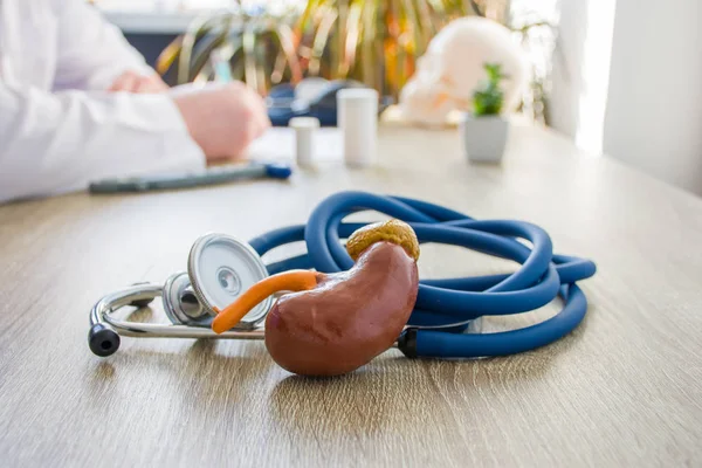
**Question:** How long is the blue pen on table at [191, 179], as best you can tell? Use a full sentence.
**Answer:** The overall length of the blue pen on table at [191, 179] works out to 160 mm.

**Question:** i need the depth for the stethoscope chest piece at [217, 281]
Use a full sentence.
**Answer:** The distance from the camera to the stethoscope chest piece at [217, 281] comes out to 604 mm.

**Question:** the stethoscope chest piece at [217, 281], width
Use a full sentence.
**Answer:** The width across the stethoscope chest piece at [217, 281] works out to 50 mm.

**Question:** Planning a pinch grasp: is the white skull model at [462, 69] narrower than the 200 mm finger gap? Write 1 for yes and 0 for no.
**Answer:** 1

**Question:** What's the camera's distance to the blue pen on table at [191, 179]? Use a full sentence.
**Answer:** By my estimate, the blue pen on table at [191, 179] is 932 mm from the camera.

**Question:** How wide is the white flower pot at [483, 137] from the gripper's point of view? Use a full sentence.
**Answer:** The width of the white flower pot at [483, 137] is 46 mm.

